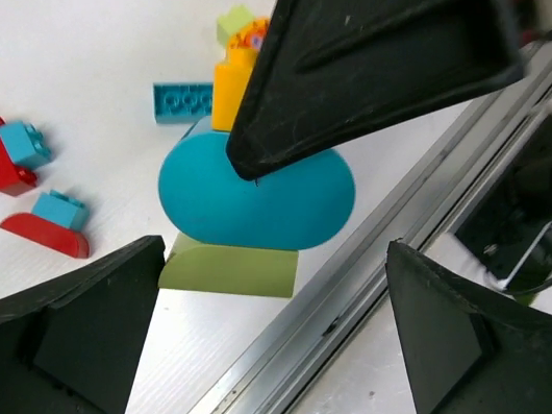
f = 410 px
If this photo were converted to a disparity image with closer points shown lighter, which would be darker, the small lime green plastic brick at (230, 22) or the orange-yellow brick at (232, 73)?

the small lime green plastic brick

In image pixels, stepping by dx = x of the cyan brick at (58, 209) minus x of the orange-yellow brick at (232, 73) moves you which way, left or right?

left

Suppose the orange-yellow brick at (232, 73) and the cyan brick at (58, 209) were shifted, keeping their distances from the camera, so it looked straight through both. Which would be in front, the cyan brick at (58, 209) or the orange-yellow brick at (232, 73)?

the orange-yellow brick

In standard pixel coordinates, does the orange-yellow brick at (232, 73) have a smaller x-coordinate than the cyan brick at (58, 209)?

no

